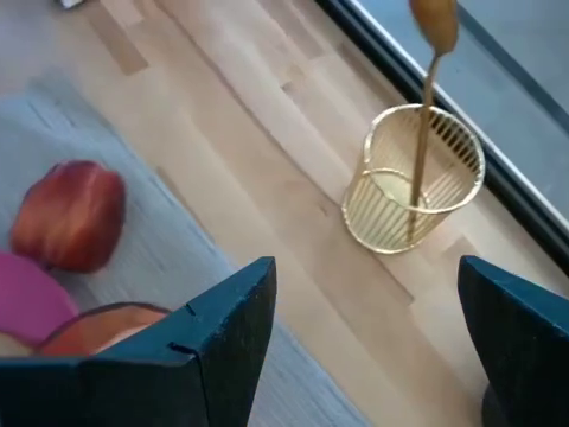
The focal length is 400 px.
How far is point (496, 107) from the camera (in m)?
1.47
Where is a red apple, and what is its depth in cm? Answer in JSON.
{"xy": [70, 220], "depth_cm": 24.7}
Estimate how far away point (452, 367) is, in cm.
30.9
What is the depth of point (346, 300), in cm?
31.4
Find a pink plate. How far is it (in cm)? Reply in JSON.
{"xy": [17, 301], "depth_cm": 27.2}
